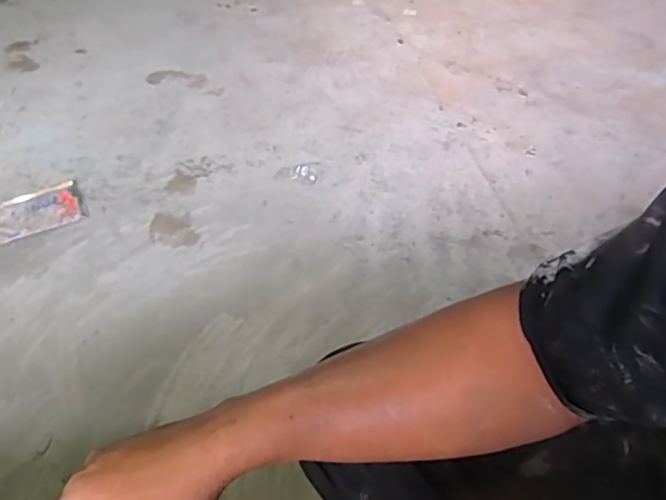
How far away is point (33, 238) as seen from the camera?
1.215 meters

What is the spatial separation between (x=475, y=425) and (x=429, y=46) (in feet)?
5.106

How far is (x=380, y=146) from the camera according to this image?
1385 millimetres

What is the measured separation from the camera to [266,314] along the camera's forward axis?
104.8 centimetres

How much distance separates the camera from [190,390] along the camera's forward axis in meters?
0.932

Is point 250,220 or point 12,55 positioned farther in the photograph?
point 12,55

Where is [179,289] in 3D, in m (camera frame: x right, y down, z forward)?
(-0.295, 0.075, 1.102)

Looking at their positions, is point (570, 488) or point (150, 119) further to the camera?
point (150, 119)

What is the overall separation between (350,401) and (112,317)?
0.805 m

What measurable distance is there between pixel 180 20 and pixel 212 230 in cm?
106.8

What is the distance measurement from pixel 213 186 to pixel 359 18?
88.5 cm

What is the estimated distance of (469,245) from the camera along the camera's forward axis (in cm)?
113.8

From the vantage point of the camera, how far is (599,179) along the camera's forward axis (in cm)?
121.2

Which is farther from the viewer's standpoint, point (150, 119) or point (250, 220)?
point (150, 119)

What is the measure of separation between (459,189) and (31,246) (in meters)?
0.917

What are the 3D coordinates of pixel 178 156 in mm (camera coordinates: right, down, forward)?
(-379, -228, 1405)

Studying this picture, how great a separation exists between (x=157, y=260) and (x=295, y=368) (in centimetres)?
39.4

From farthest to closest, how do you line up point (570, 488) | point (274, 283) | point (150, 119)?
point (150, 119)
point (274, 283)
point (570, 488)

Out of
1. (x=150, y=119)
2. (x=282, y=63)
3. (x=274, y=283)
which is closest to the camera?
(x=274, y=283)

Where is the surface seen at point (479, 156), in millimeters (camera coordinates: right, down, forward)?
(338, -215, 1327)

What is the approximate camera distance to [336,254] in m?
1.143

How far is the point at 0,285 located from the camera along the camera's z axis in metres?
1.123

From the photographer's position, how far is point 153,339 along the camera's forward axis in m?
1.018
